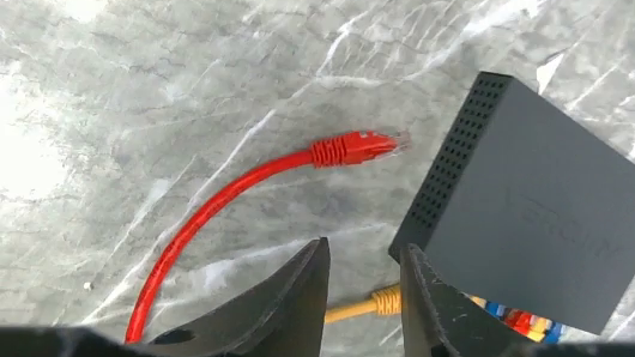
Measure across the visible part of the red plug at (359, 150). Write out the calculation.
True size ~ 1.3 cm
Endpoints: (357, 132), (361, 162)
Apparent size = sqrt((361 - 357)**2 + (162 - 132)**2) = 30 px
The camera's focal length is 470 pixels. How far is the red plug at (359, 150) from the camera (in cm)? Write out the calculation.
Depth = focal length * true size / apparent size = 470 * 1.3 / 30 = 20.4 cm
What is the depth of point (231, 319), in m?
0.08
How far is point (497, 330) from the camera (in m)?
0.08
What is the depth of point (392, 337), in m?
0.26
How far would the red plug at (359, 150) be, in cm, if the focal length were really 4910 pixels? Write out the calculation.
Depth = focal length * true size / apparent size = 4910 * 1.3 / 30 = 212.8 cm
